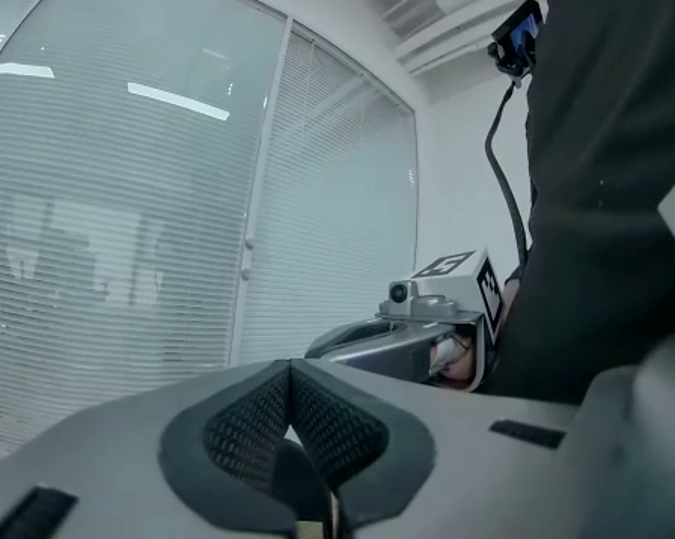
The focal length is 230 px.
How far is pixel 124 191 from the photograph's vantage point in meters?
0.454

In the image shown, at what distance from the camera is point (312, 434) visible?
94 millimetres

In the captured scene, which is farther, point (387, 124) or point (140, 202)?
point (387, 124)

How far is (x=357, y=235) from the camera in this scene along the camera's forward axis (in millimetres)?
1052

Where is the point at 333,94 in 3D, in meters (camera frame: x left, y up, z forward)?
(-0.018, 0.873, 0.961)

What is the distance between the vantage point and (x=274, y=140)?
2.515ft

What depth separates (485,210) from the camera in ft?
4.291

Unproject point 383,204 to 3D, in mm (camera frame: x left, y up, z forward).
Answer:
(-246, 338, 1172)

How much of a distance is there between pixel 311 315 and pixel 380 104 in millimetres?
1268

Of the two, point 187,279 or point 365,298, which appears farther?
point 365,298

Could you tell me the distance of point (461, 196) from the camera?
1.402 m

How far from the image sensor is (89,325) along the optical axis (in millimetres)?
412

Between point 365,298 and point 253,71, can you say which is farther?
point 365,298

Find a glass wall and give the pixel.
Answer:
(106, 243)

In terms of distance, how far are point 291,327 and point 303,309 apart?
8.4cm

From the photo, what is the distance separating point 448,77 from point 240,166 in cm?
192.7

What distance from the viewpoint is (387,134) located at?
1223 millimetres

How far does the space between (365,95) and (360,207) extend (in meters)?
0.698
